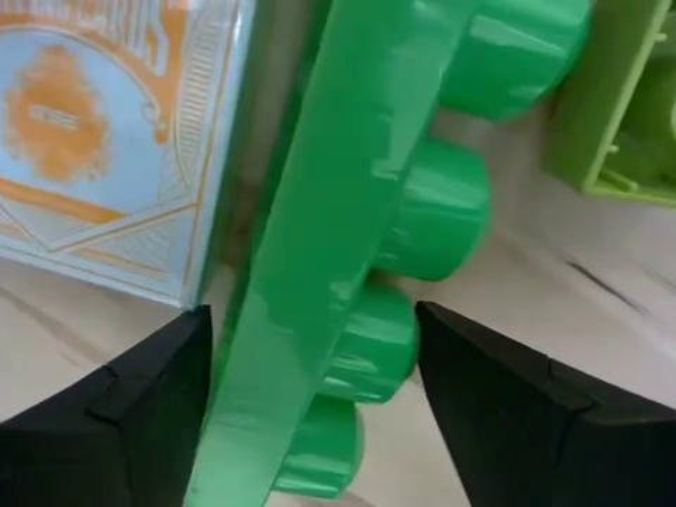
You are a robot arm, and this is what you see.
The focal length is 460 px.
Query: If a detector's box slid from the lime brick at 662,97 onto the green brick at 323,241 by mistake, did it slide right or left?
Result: left
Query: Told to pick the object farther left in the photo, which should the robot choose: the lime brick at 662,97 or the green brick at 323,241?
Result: the green brick
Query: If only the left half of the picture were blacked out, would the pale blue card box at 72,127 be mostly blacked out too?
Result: yes
